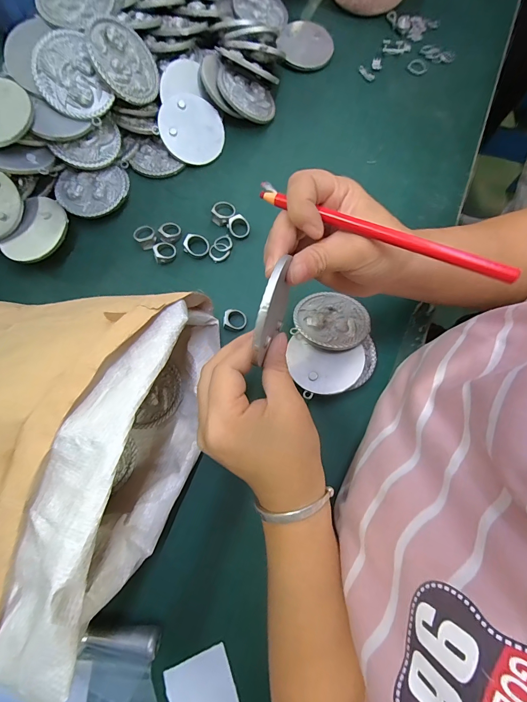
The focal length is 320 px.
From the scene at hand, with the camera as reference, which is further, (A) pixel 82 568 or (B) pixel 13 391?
(B) pixel 13 391

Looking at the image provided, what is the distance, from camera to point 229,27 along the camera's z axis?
379mm

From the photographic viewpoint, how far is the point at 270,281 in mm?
201

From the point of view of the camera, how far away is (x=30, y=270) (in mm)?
346

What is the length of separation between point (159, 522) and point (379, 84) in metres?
0.557

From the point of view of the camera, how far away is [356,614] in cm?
17.5

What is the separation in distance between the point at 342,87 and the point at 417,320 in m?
0.326

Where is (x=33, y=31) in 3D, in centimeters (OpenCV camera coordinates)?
(-22.8, -31.8, 32.6)

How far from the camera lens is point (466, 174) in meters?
0.384

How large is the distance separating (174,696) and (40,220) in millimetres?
455

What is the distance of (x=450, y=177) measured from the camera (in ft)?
1.261

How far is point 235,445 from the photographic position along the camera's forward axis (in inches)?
7.09

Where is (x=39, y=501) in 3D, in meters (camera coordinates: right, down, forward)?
(-0.124, 0.083, 0.179)

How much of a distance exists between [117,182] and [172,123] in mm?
90

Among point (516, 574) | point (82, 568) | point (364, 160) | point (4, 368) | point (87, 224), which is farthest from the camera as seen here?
point (364, 160)

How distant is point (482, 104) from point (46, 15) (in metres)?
0.498

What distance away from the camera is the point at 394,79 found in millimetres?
423

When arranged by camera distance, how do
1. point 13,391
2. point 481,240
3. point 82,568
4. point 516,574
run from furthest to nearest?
point 481,240 → point 13,391 → point 82,568 → point 516,574

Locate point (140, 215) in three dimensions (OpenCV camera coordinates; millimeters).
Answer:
(-141, -156, 375)

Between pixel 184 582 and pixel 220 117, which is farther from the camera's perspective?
pixel 220 117

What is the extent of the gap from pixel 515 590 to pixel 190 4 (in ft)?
1.928

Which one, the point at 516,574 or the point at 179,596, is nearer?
the point at 516,574

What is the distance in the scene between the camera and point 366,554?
0.620 ft
